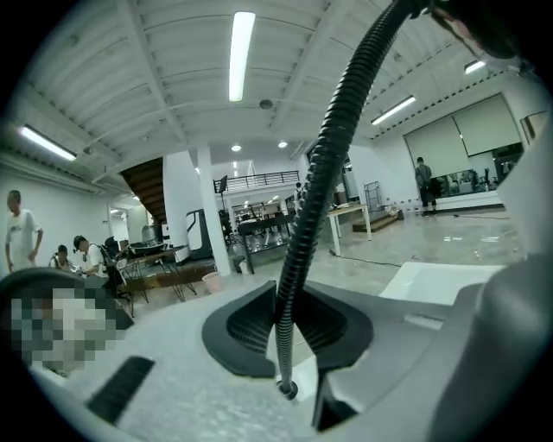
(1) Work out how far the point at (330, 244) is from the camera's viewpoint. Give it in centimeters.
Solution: It's roughly 275.7 centimeters from the lens.
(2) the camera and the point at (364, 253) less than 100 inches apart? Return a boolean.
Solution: true
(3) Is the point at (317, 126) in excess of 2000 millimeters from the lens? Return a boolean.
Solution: true
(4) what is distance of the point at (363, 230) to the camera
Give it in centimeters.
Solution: The depth is 302.8 centimeters.
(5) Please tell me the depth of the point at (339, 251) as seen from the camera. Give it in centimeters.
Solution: Roughly 206.1 centimeters from the viewpoint.
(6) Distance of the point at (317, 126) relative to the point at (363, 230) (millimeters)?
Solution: About 2899 millimeters.
